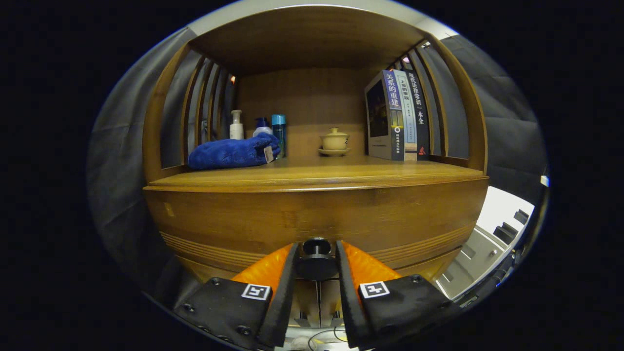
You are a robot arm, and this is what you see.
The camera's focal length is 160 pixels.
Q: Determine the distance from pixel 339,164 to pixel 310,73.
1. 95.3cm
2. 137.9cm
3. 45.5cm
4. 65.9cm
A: 3
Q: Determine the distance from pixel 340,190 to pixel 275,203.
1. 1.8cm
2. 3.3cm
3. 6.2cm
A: 3
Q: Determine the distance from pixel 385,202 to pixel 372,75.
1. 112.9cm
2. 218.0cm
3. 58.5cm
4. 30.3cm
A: 3
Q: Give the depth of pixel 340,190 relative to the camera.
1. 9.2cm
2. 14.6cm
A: 2
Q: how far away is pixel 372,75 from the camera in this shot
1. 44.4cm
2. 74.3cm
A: 1
